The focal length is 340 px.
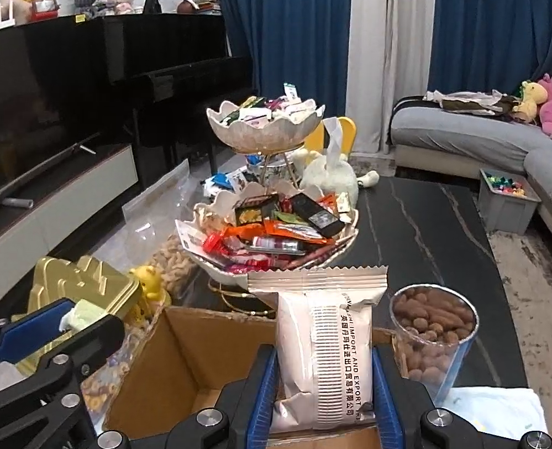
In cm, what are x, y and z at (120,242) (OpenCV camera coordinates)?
(-75.8, 7.0, 153.8)

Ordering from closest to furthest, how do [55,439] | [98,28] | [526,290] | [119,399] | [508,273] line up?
[55,439]
[119,399]
[526,290]
[508,273]
[98,28]

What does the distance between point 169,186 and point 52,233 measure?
953 millimetres

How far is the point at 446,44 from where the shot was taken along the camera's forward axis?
197.2 cm

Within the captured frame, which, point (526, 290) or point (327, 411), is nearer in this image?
point (327, 411)

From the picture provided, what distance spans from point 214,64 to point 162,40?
0.39 meters

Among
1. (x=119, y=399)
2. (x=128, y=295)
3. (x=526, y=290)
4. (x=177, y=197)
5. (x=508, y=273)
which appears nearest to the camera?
(x=119, y=399)

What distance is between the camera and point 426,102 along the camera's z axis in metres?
1.82

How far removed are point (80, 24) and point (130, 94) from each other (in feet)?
1.71

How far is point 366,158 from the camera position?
2308 millimetres

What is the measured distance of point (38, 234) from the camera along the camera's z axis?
44.35 inches

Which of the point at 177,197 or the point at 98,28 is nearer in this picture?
the point at 177,197

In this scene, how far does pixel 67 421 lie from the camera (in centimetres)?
7.7

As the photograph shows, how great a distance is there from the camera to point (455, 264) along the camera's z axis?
590 millimetres

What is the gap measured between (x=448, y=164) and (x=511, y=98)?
0.77 meters

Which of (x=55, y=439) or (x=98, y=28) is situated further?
(x=98, y=28)

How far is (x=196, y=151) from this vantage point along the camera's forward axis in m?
2.22

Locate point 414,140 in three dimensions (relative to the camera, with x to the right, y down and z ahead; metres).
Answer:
(0.707, -0.455, 1.641)

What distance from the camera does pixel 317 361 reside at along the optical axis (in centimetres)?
9.6

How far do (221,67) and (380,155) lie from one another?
1.27 metres

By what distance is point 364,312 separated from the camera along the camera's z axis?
0.11 metres

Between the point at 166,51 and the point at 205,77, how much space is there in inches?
14.07

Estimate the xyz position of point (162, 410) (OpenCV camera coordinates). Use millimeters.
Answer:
(-123, 184, 299)
